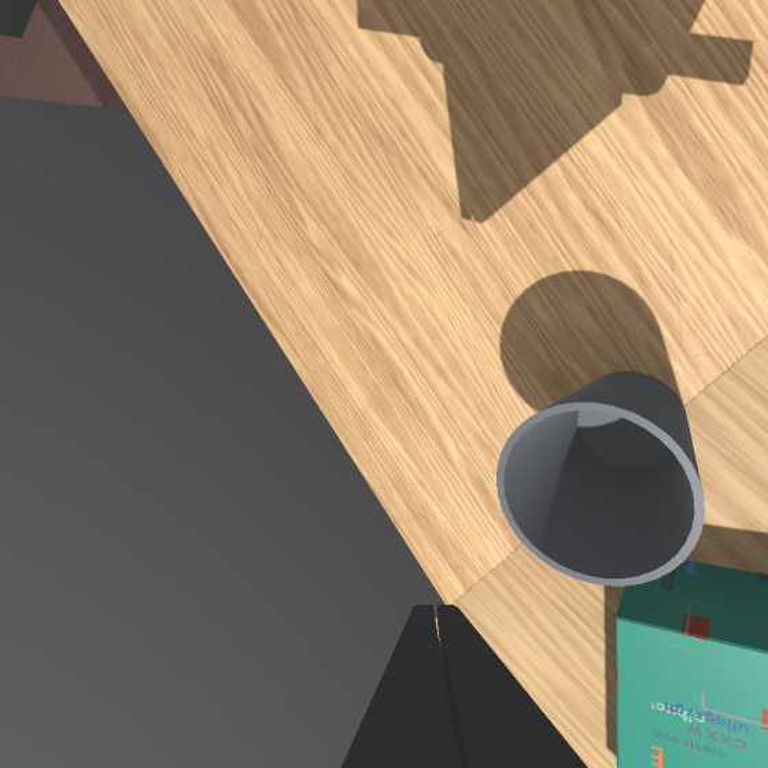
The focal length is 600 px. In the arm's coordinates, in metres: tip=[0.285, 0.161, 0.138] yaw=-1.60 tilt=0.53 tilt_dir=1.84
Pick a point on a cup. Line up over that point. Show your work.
Cup: at (605, 482)
Spot straight below the gripper: (594, 389)
Offset right in the picture ≈ 0.011 m
Offset up in the picture ≈ -0.038 m
Picture right, in the arm's axes = (cos(yaw), sin(yaw)) = (cos(-1.60), sin(-1.60)) = (-0.029, -1.000)
Picture up, in the arm's axes = (-sin(yaw), cos(yaw)) = (1.000, -0.029)
Move = offset right × picture right + offset up × picture up = 0.011 × (-0.029, -1.000) + (-0.038) × (1.000, -0.029) = (-0.038, -0.010) m
Goal = tip + move = (0.285, 0.161) + (-0.038, -0.010) = (0.247, 0.151) m
Distance to move = √((-0.038)² + (-0.010)²) = 0.039 m
Lined up to begin with (within 0.02 m)? 0.039 ≥ 0.02, so no
